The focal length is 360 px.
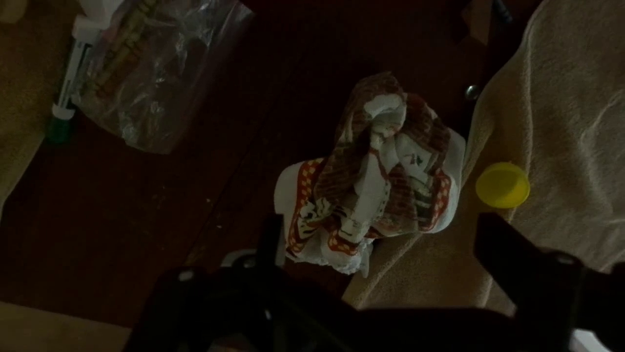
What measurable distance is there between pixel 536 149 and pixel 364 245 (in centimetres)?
26.8

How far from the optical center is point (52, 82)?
0.318 m

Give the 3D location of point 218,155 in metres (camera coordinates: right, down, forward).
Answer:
(-0.106, -0.025, 0.394)

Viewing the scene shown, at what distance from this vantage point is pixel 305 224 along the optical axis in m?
0.390

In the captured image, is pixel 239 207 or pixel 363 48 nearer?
pixel 363 48

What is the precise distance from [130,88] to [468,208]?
43.5 centimetres

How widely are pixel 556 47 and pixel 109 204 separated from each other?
0.530 m

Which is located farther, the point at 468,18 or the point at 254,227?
the point at 254,227

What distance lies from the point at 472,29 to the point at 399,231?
21.7 cm

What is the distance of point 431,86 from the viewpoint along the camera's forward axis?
40.2 centimetres

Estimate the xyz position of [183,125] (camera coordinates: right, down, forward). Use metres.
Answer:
(-0.131, -0.053, 0.359)

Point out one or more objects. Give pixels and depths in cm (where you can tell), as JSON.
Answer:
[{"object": "small yellow cup", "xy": [502, 186], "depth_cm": 45.3}, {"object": "tan towel", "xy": [575, 161], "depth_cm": 48.8}, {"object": "clear plastic bag", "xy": [161, 88]}, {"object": "green-capped marker", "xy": [69, 80], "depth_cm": 31.2}]

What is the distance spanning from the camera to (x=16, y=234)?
391 mm

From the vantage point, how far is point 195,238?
44.1 cm

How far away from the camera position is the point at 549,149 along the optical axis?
47.5 cm

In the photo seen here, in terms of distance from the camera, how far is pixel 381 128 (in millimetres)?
354

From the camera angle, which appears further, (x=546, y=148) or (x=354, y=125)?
(x=546, y=148)

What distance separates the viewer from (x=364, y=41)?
36.4 cm
